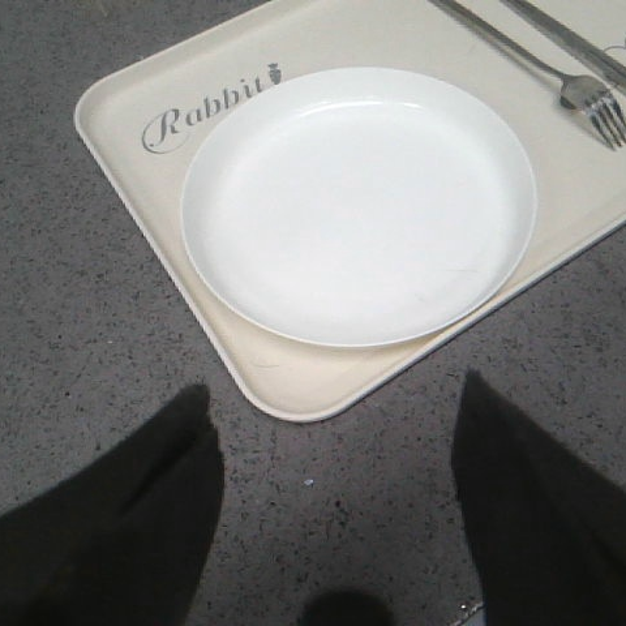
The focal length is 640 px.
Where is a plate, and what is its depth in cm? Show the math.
Pixel: (360, 201)
Edges: (181, 207), (535, 207)
Span in pixels = 535 - 181 = 354 px
True span ~ 18.3 cm
Depth = focal length * true span / span in pixels = 640 * 18.3 / 354 = 33.1 cm
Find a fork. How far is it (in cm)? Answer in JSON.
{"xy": [586, 94], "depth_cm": 36.7}
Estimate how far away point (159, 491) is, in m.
0.088
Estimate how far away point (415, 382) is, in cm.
29.9
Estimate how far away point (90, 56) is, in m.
0.439
